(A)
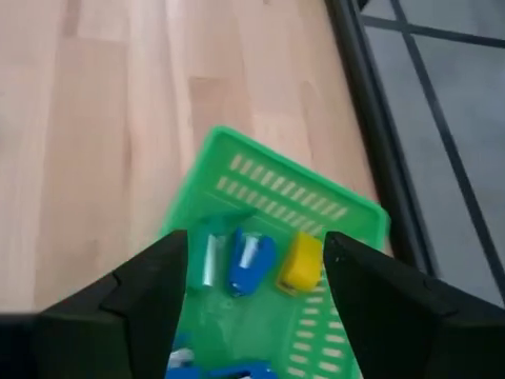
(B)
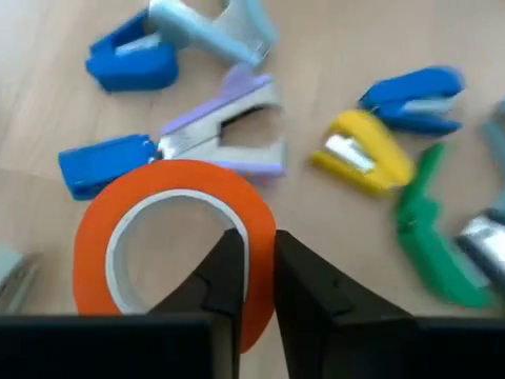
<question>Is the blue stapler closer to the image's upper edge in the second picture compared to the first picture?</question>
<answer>yes</answer>
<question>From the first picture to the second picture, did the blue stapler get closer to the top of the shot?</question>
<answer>yes</answer>
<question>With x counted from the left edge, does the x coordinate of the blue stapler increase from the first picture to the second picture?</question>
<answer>yes</answer>
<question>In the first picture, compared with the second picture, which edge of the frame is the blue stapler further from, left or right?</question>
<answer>right</answer>
